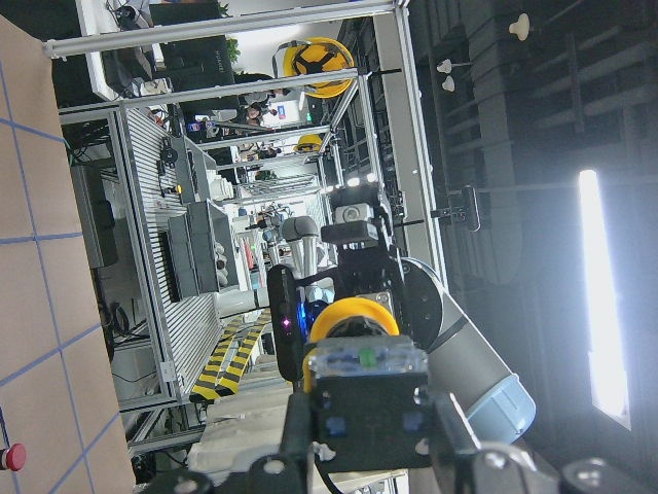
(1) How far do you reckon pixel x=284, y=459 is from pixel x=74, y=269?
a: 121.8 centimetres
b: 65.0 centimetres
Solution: a: 121.8 centimetres
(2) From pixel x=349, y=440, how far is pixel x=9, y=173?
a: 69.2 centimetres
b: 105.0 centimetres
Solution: b: 105.0 centimetres
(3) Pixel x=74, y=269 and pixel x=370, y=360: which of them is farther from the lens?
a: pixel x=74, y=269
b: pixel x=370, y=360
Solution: a: pixel x=74, y=269
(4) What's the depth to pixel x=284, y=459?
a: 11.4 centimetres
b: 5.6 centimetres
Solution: a: 11.4 centimetres
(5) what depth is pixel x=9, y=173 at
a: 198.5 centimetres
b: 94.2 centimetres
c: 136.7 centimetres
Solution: b: 94.2 centimetres
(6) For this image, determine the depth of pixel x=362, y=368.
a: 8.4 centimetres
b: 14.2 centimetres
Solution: b: 14.2 centimetres
